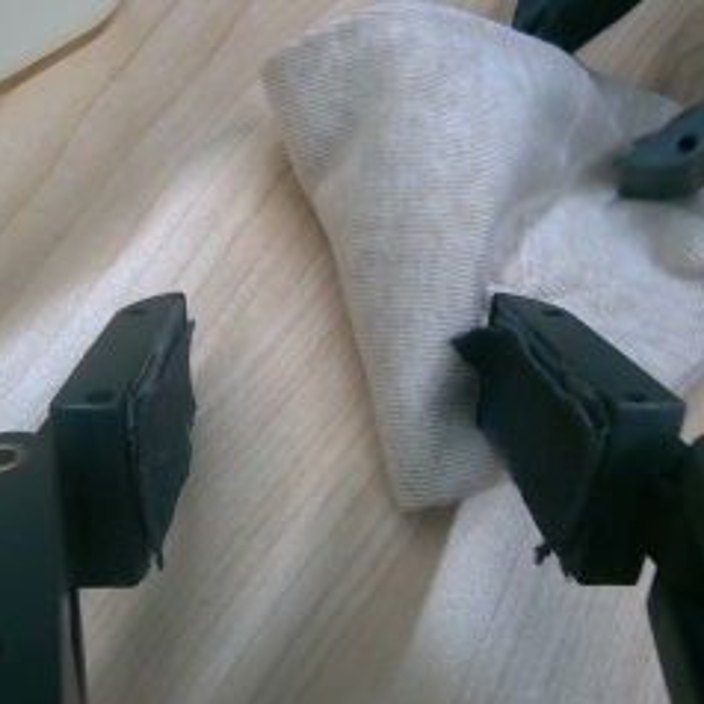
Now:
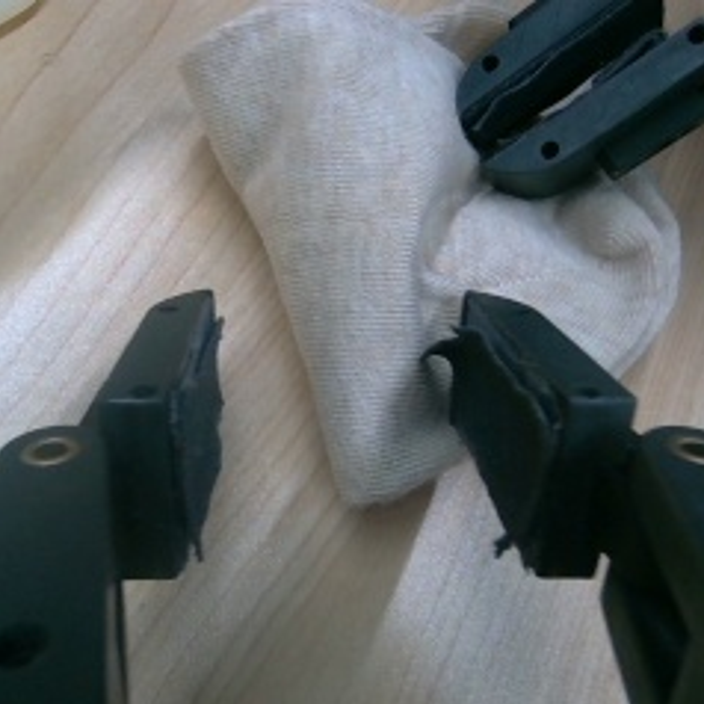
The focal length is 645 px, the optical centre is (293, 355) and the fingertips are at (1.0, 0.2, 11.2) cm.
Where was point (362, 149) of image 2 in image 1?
[435, 161]
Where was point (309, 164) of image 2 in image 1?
[382, 173]
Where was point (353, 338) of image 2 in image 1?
[413, 347]
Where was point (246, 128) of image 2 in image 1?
[321, 134]
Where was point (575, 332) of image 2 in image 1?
[640, 345]
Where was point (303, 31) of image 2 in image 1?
[385, 39]
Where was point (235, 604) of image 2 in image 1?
[295, 604]
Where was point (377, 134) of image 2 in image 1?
[451, 146]
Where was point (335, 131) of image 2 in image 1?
[410, 143]
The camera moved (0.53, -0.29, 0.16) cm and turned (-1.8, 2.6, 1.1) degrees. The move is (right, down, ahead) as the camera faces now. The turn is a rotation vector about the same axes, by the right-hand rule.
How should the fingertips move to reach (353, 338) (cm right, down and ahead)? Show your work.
Same point in image 1: (413, 347)
Lens distortion: small
Without the rotation = (413, 347) rotated by (1.8, -2.6, -1.1) degrees = (383, 325)
Disparity in x = 383 − 353 = 30 px
Pixels from centre = 383 − 293 = 90 px
Depth = (focal length × move right − pixels from centre × move ahead) / disparity = (645 × 0.53 − 90 × 0.16) / 30 = (341.85 − 14.4) / 30 = 327.45 / 30 = 10.9 cm
Right of the camera = (x − centre x) × depth / focal length = (353 − 293) × 10.9 / 645 = 1.0 cm
Down from the camera = (y − centre y) × depth / focal length = (338 − 355) × 10.9 / 645 = -0.3 cm
From the fingertips = (right, down, depth) − fingertips = (1.0, -0.3, 10.9) − (1.0, 0.2, 11.2) = (0.0, -0.5, -0.3) cm
Between the fingers? yes
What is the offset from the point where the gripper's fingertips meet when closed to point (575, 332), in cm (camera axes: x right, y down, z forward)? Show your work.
Same point in image 1: (640, 345)
Lens distortion: small
Without the rotation = (640, 345) rotated by (1.8, -2.6, -1.1) degrees = (603, 319)
Disparity in x = 603 − 575 = 28 px
Pixels from centre = 603 − 293 = 310 px
Depth = (focal length × move right − pixels from centre × move ahead) / disparity = (645 × 0.53 − 310 × 0.16) / 28 = (341.85 − 49.6) / 28 = 292.25 / 28 = 10.4 cm
Right of the camera = (x − centre x) × depth / focal length = (575 − 293) × 10.4 / 645 = 4.5 cm
Down from the camera = (y − centre y) × depth / focal length = (332 − 355) × 10.4 / 645 = -0.4 cm
From the fingertips = (right, down, depth) − fingertips = (4.5, -0.4, 10.4) − (1.0, 0.2, 11.2) = (3.5, -0.6, -0.8) cm
Between the fingers? maybe
